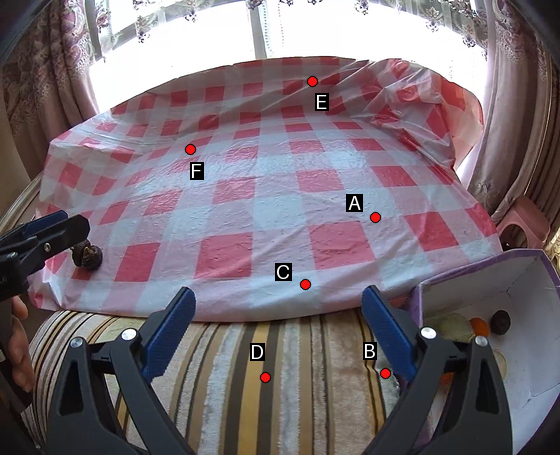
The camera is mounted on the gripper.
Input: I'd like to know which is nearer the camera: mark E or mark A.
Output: mark A
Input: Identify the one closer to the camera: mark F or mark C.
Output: mark C
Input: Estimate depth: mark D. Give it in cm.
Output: roughly 11.7 cm
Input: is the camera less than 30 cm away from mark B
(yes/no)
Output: yes
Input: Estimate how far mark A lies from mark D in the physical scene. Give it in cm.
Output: roughly 19.1 cm
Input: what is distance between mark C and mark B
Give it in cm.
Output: roughly 10.6 cm
